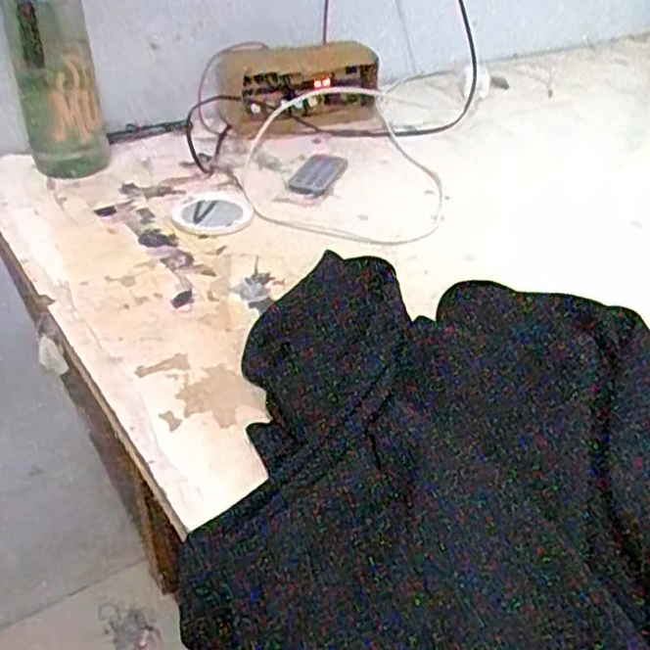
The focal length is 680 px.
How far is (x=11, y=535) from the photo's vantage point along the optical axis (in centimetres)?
106.5

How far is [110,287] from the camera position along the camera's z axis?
0.55 meters

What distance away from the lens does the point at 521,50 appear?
1.11 m

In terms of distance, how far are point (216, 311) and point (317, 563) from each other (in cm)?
22.0

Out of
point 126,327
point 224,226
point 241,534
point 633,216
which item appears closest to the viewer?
point 241,534

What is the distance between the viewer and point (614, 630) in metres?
0.36

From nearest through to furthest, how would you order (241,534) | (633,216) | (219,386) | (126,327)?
(241,534), (219,386), (126,327), (633,216)

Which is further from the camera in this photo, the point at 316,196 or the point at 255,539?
the point at 316,196

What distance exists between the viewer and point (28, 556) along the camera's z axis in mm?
1090

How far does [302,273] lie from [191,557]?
269 mm

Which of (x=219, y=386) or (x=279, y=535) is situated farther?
(x=219, y=386)

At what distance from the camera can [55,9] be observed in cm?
53.7

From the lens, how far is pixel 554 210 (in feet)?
2.21

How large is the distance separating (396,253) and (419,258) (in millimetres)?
20

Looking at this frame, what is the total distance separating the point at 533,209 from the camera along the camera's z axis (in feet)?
2.21

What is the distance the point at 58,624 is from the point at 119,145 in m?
0.78

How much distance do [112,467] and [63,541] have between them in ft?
0.54

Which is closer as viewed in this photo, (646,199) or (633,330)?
(633,330)

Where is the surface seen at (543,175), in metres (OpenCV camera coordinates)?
(0.234, -0.160, 0.733)

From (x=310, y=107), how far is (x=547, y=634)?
617mm

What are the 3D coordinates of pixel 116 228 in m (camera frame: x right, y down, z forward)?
(-0.188, -0.087, 0.618)

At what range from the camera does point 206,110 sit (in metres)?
0.76

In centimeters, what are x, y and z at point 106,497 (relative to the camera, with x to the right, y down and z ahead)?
(-34.7, 27.4, 108.6)
